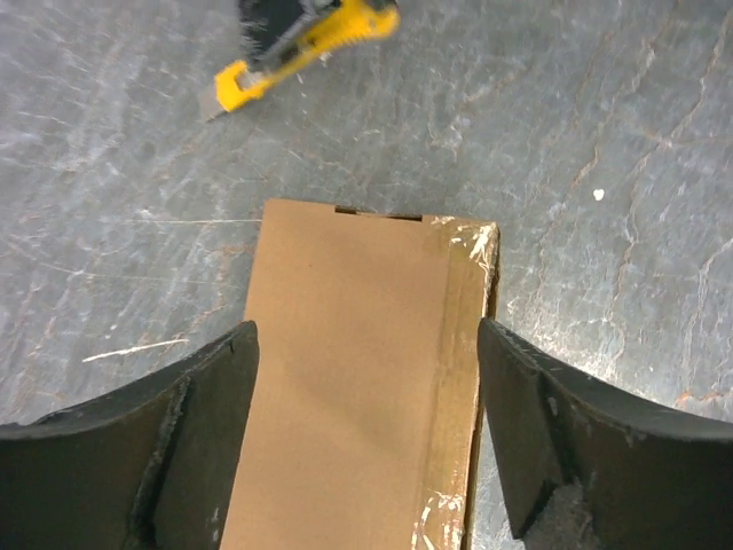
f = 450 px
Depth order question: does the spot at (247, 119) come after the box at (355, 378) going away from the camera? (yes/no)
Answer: yes
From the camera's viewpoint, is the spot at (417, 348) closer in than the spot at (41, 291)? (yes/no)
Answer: yes
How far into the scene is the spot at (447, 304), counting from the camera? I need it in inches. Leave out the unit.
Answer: 9.4
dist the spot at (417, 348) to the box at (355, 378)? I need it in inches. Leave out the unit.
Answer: 1.4
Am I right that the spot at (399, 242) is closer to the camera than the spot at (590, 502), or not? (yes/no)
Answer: no
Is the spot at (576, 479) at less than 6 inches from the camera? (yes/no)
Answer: yes
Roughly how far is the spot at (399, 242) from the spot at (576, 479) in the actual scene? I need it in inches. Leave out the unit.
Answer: 7.0
